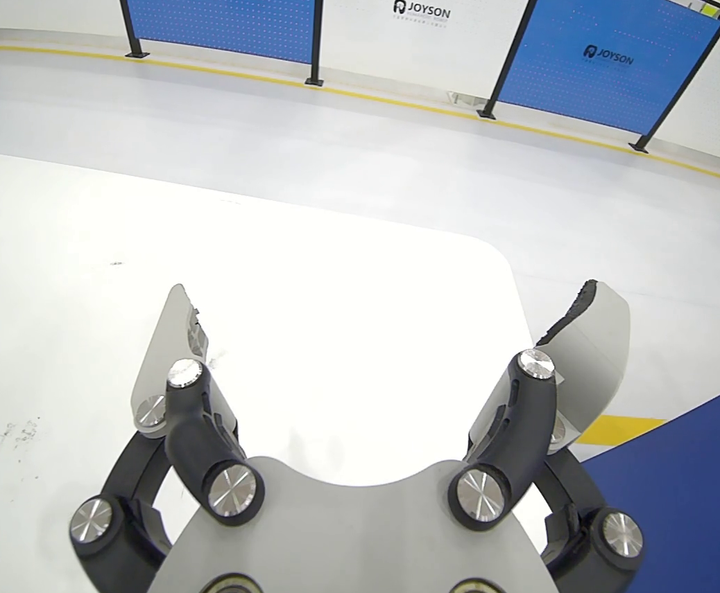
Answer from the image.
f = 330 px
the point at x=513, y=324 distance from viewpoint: 35.0 cm
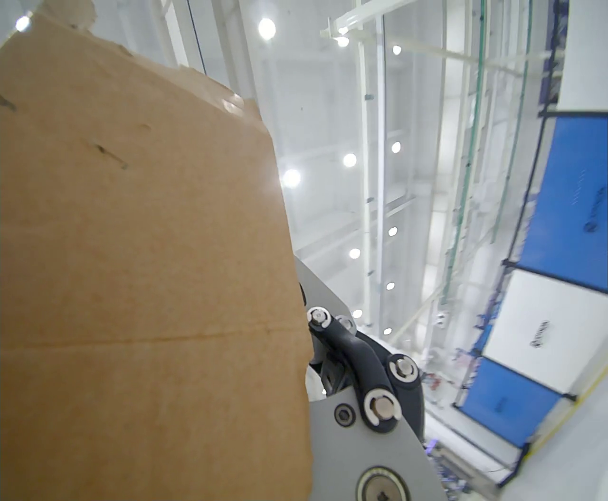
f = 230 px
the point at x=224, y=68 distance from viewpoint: 388.4 cm
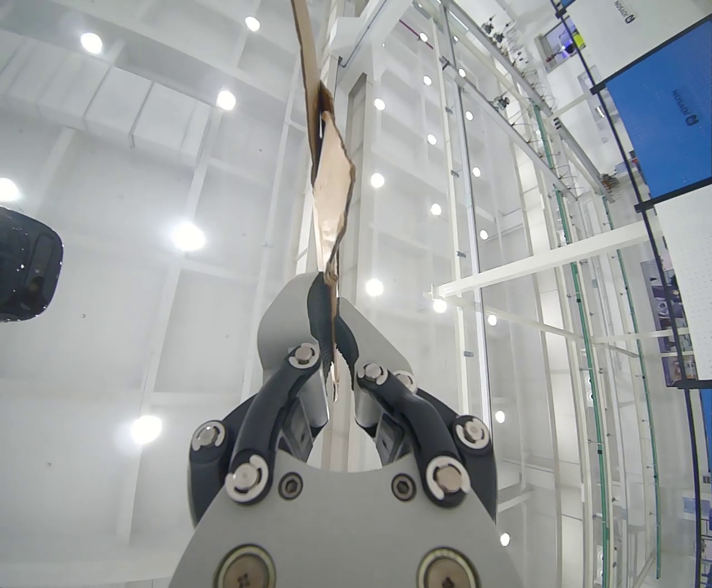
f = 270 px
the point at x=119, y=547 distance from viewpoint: 350.8 cm
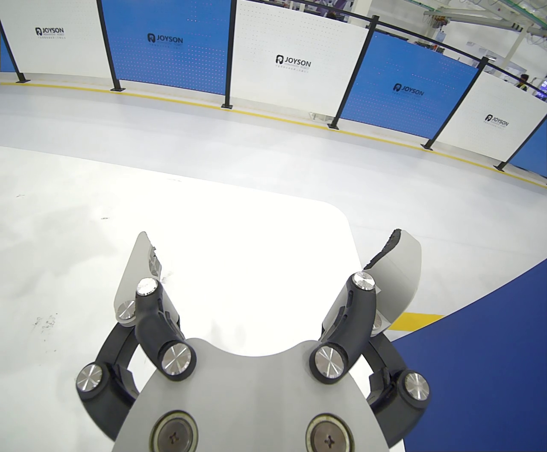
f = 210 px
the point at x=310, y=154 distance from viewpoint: 209.6 cm
